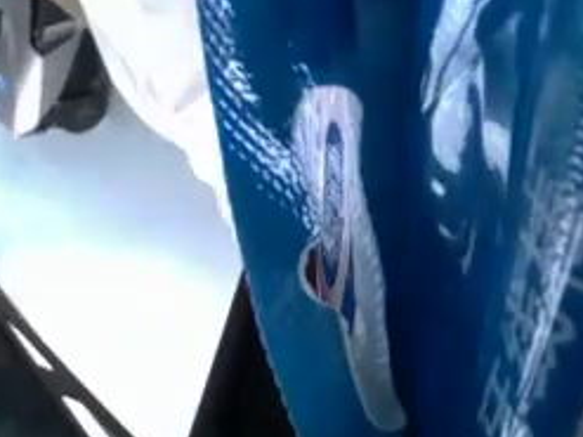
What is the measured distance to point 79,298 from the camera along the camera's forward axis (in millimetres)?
2095

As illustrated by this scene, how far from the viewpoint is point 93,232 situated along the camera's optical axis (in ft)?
6.542

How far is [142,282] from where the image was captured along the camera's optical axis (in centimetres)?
185.4

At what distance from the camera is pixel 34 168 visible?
2.193m

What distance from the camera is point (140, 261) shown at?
1.850m

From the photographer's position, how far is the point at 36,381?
0.475m

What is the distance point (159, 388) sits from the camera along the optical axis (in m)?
1.863

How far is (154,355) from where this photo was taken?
6.111 feet

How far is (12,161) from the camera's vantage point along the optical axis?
2.289 metres

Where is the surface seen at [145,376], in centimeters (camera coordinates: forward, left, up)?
(190.3, 36.3, -39.5)

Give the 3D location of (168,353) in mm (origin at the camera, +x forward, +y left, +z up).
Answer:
(1808, 288, -319)
